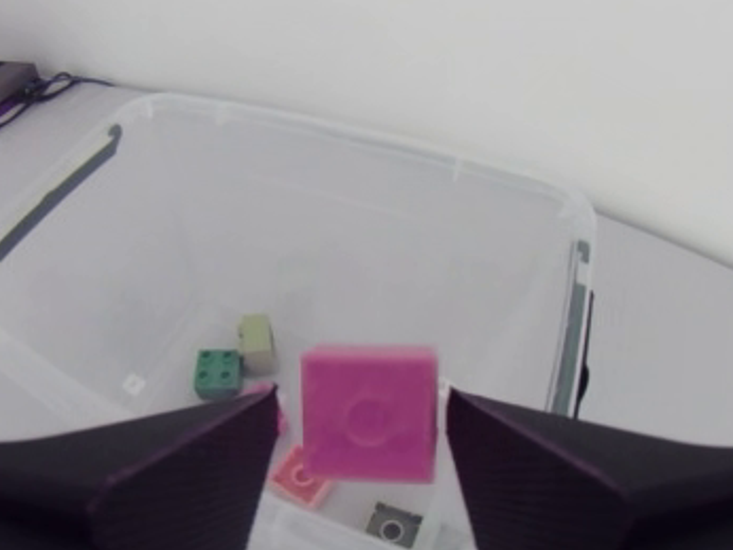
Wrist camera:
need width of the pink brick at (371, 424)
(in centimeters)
Close to 3.5 cm.

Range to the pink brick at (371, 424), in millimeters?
Depth: 121 mm.

